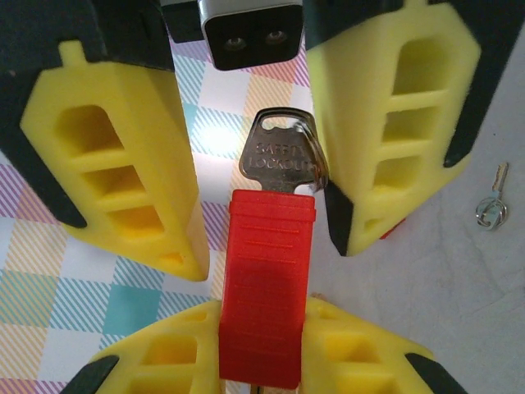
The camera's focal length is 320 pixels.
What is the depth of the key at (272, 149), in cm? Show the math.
Physical size ≈ 2.1 cm
Endpoints: (243, 149), (321, 149)
Apparent size = 321 - 243 = 78 px
Distance = focal length * physical size / apparent size = 320 * 2.1 / 78 = 8.6 cm
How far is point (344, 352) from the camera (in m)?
0.067
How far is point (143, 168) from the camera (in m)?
0.061
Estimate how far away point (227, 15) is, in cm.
12.5
